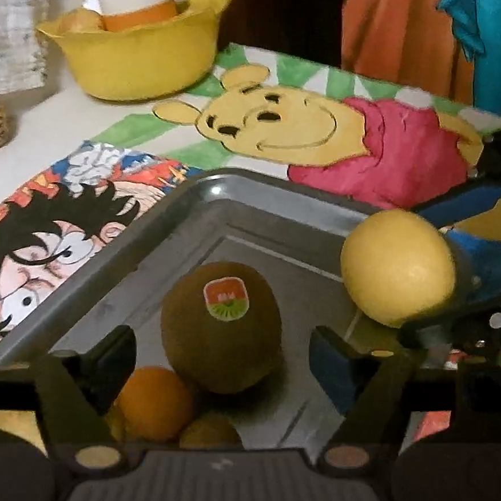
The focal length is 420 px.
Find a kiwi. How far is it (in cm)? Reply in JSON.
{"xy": [219, 315], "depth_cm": 17.3}
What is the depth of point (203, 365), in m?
0.17
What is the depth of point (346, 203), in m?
0.26
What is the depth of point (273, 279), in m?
0.25
